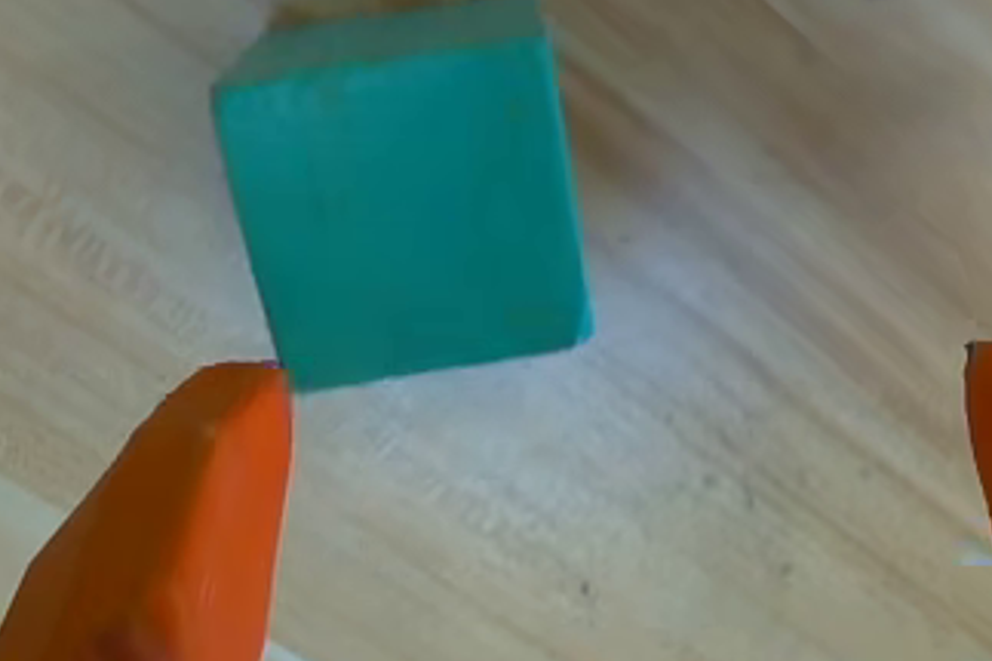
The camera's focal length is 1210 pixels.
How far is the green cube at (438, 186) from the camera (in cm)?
14.6
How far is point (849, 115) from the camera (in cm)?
18.6
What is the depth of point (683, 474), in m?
0.21
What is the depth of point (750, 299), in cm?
19.7
